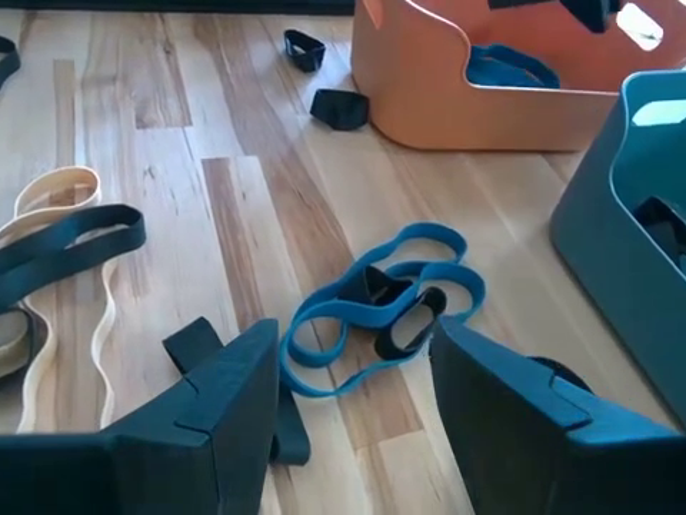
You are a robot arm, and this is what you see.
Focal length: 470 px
The orange basket at (438, 113) is the target. How far do I shift sideways and vertically to align (metres)? Format: JSON Positive means right and up. -> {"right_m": 0.083, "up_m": 0.034}
How far must you still advance to be level with the orange basket at (438, 113) (metres)? Format: JSON -> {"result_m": 0.282}
so is the teal basket at (678, 148) left of the tool tip or what
Format: JSON -> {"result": false}
Along the gripper's pointing direction, would the teal basket at (678, 148) lie beyond a 0.17 metres advance? Format: JSON -> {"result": true}
